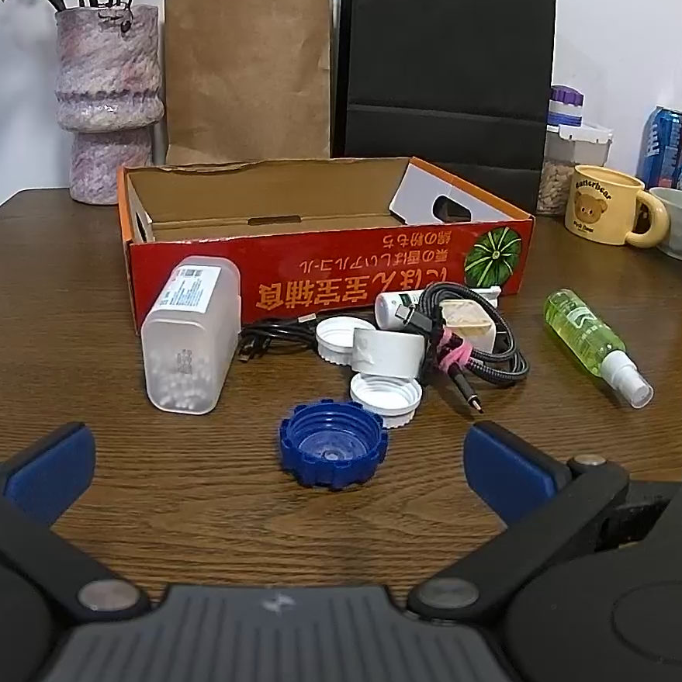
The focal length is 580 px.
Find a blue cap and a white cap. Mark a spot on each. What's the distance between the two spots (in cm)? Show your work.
Blue cap: at (333, 453), depth ≈ 27.9 cm
White cap: at (386, 396), depth ≈ 31.9 cm
Offset across the image ≈ 3.9 cm
Depth offset = 31.9 - 27.9 = 4.0 cm
Straight-line distance = √(offset across the image² + depth offset²) = √(3.9² + 4.0²) = 5.6 cm
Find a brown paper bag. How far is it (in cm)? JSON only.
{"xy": [250, 73], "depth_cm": 66.8}
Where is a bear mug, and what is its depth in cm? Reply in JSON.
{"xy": [607, 216], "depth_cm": 61.2}
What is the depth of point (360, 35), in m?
0.61
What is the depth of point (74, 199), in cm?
69.9
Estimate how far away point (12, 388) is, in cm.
33.5
